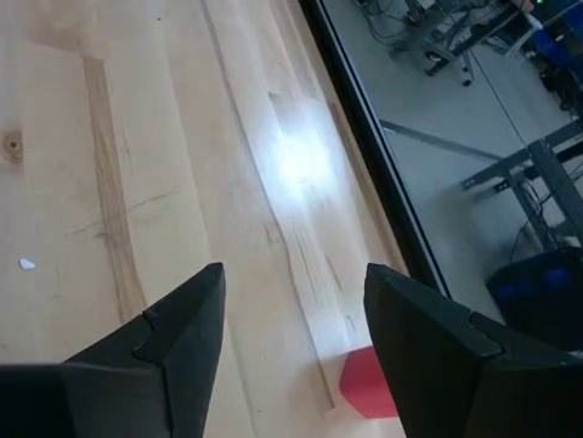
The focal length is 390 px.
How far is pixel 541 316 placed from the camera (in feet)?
7.405

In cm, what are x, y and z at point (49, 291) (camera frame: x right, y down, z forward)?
(-10.0, 3.0, 15.6)

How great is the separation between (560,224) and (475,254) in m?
0.693

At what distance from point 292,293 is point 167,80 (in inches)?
6.22

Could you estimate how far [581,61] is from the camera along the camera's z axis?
528.3 cm

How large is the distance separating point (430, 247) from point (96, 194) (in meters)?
0.263

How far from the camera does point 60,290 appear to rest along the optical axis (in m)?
0.159

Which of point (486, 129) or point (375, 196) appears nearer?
point (375, 196)

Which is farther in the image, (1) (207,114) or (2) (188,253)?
(1) (207,114)

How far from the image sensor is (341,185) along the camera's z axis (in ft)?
1.079

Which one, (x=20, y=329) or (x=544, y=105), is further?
(x=544, y=105)

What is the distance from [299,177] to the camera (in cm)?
29.8

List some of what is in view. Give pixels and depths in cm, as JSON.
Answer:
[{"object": "small pink-red knob", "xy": [369, 382], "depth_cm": 22.1}]

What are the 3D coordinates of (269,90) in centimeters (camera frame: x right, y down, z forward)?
(-1.9, -10.4, 32.0)

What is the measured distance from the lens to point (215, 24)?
31.3cm

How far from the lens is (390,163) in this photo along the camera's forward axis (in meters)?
0.362

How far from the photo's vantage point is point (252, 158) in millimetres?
272

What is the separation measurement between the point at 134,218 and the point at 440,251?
7.045ft
